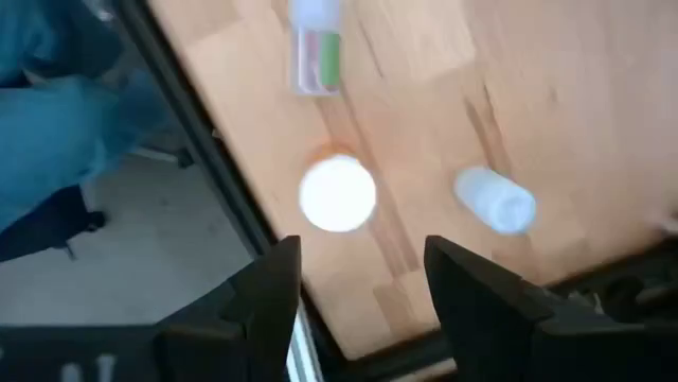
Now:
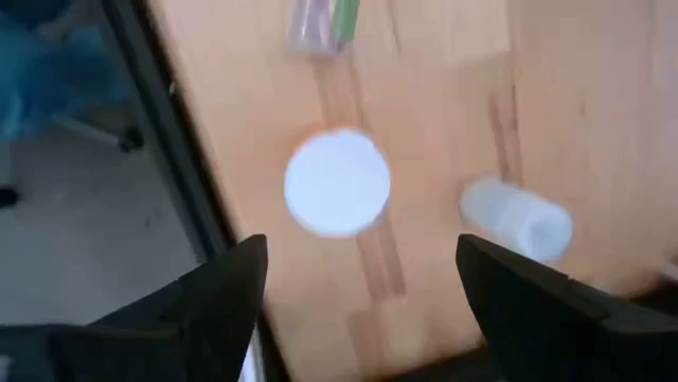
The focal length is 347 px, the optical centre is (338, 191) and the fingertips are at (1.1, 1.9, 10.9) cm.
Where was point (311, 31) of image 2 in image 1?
[307, 80]
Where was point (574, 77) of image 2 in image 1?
[541, 70]
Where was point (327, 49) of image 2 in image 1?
[322, 91]
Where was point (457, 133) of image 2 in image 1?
[442, 133]
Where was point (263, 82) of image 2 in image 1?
[278, 118]
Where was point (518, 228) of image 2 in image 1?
[490, 209]
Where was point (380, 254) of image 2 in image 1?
[393, 237]
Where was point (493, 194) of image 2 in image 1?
[475, 181]
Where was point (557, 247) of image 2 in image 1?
[525, 221]
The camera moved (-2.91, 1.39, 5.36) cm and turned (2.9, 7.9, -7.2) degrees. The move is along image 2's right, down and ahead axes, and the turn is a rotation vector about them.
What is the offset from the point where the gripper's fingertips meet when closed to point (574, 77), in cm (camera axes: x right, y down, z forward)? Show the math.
Same point in image 1: (541, 70)
Lens distortion: small
With the camera's turn undone = (541, 70) rotated by (-2.9, -7.9, 7.2) degrees = (490, 118)
Shift in x = 490 − 574 = -84 px
Pixels from centre = 490 − 338 = 152 px
Depth = (focal length × move right − pixels from centre × move ahead) / shift = (347 × (-2.91) − 152 × 5.36) / (-84) = (-1009.77 − 814.72) / (-84) = -1824.49 / (-84) = 21.7 cm
Right of the camera ≈ 15.0 cm
Down from the camera ≈ -7.2 cm
From the fingertips = (right, down, depth) − fingertips = (15.0, -7.2, 21.7) − (1.1, 1.9, 10.9) = (13.9, -9.1, 10.8) cm
Between the fingers? no
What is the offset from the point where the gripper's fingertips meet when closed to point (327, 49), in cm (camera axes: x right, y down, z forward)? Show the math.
Same point in image 1: (322, 91)
Lens distortion: small
With the camera's turn undone = (322, 91) rotated by (-2.9, -7.9, 7.2) degrees = (286, 104)
Shift in y = 104 − 49 = 55 px
Pixels from centre = 104 − 191 = -87 px
Depth = (focal length × move down − pixels from centre × move ahead) / shift = (347 × 1.39 − (-87) × 5.36) / 55 = (482.33 − (-466.32)) / 55 = 948.65 / 55 = 17.2 cm
Right of the camera = (x − centre x) × depth / focal length = (327 − 338) × 17.2 / 347 = -0.5 cm
Down from the camera = (y − centre y) × depth / focal length = (49 − 191) × 17.2 / 347 = -7.0 cm
From the fingertips = (right, down, depth) − fingertips = (-0.5, -7.0, 17.2) − (1.1, 1.9, 10.9) = (-1.6, -8.9, 6.3) cm
Between the fingers? no
